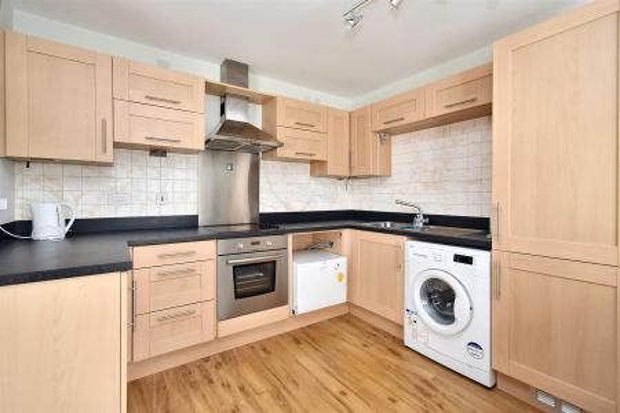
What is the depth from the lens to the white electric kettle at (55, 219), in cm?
182.7
